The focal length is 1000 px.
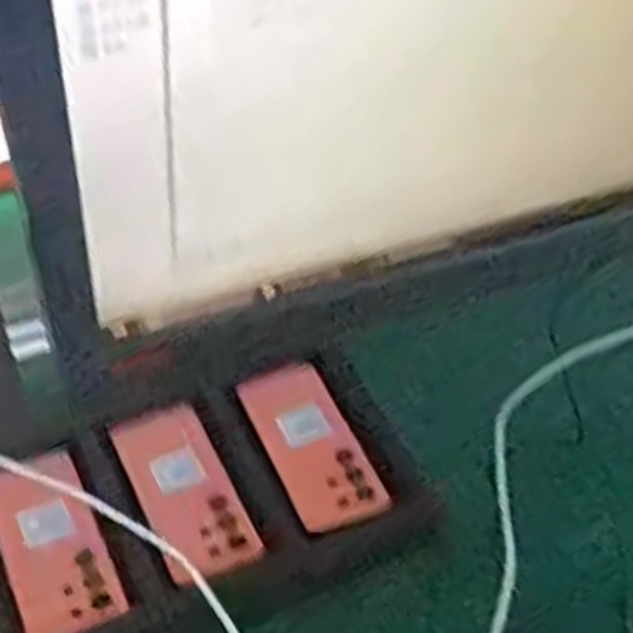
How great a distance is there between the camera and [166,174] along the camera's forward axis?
296 mm

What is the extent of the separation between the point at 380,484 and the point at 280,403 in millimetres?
111

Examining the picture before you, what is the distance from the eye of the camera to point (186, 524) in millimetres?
793

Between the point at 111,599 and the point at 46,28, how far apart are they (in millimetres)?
573

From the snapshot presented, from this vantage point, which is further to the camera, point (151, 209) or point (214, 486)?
point (214, 486)

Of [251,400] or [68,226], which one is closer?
[68,226]

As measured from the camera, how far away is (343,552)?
0.753 meters

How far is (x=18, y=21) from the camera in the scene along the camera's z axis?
240 millimetres

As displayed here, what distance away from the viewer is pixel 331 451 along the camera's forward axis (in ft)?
2.739

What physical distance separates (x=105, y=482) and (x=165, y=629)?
138 millimetres

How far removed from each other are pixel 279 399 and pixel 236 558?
0.154 meters

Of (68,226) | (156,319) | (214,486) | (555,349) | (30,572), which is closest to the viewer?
(68,226)

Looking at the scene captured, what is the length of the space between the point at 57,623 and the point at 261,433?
235 millimetres

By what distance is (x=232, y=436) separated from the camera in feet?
2.802

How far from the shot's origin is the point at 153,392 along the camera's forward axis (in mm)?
849

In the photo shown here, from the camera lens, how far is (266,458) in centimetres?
84.2

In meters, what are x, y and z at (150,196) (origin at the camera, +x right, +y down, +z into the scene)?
(-0.050, -0.036, 0.301)

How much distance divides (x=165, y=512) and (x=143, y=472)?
0.041 meters

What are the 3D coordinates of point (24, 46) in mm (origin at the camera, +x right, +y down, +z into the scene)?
(-71, -66, 244)

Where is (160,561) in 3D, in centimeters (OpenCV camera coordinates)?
(-12.0, 18.9, 76.2)

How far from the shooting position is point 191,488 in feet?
2.687

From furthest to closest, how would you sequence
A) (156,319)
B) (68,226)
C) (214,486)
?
(214,486) → (156,319) → (68,226)

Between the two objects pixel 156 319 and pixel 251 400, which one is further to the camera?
pixel 251 400
